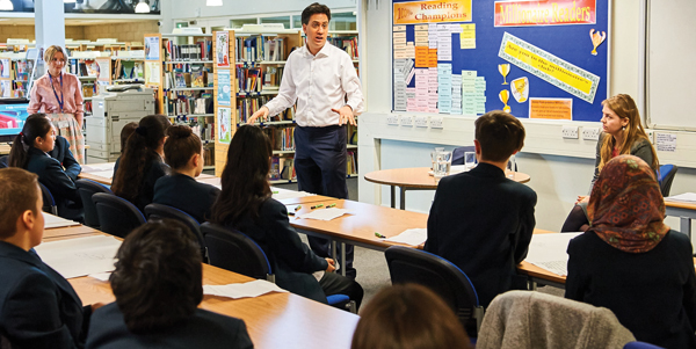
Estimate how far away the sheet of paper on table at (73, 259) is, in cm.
274.8
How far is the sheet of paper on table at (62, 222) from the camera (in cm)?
341.3
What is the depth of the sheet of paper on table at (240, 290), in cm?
227.1
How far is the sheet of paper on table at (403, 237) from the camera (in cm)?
305.9
